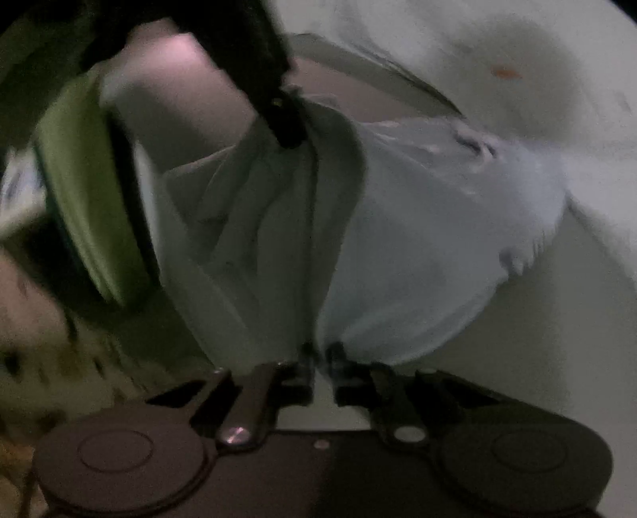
- Along the viewing direction, how far away is the spot at pixel column 525, row 84? Tell me briefly.
- Around 413 millimetres.
- How far is the spot at pixel column 558, row 127 from where the picture was taken? Answer in a sentence.
- It's roughly 403 millimetres from the lens.
- From this vantage point, how far off is the spot at pixel column 457, row 108? Answer in a sentence.
- It's 552 millimetres away.
- Estimate the distance between the camera and the spot at pixel column 427, row 89. Tell me briefly.
- Around 579 millimetres.
- Depth to the spot at pixel column 514, row 430, please. Tell me briefly.
- About 51 millimetres.
